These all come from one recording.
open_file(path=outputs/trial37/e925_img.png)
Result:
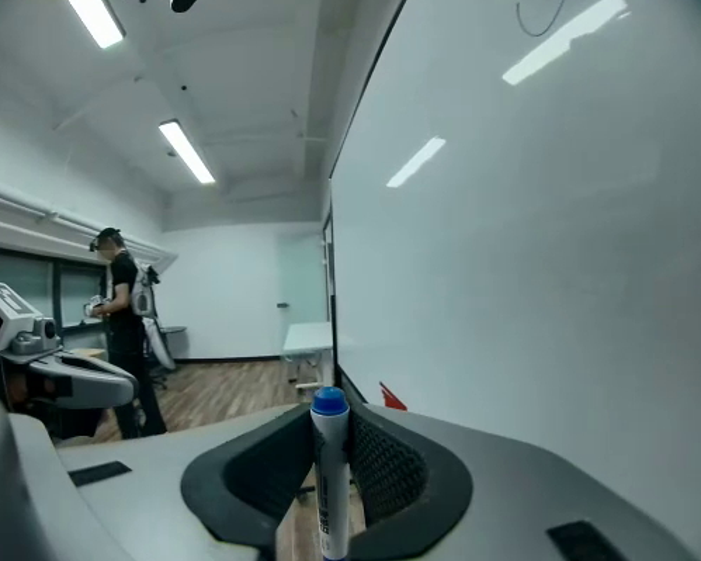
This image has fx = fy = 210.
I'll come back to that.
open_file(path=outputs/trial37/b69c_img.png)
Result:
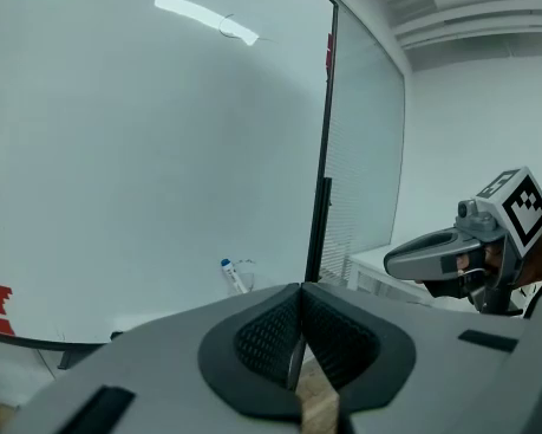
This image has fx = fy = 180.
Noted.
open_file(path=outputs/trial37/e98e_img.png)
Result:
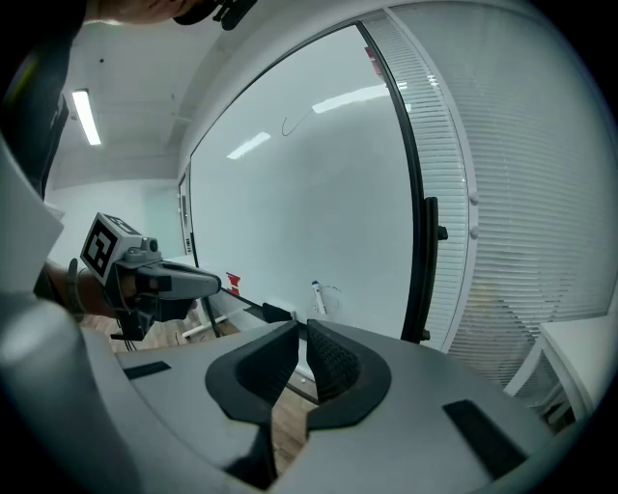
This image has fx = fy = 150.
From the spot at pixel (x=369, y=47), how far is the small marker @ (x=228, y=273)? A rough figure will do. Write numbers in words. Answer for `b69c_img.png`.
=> one hundred sixty-four centimetres
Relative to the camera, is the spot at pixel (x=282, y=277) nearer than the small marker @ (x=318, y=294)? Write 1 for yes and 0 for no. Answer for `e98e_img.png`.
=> 0
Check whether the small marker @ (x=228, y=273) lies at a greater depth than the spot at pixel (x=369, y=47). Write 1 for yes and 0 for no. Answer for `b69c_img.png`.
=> 0
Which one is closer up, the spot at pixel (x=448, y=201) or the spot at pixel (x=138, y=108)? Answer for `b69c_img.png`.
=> the spot at pixel (x=138, y=108)
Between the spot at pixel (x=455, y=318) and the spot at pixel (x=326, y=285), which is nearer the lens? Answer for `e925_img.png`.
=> the spot at pixel (x=455, y=318)
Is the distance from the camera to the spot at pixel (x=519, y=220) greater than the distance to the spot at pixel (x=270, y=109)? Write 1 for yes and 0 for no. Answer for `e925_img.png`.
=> 0
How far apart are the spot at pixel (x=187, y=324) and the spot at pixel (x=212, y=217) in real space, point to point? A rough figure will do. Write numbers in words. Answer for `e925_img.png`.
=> one hundred ninety centimetres
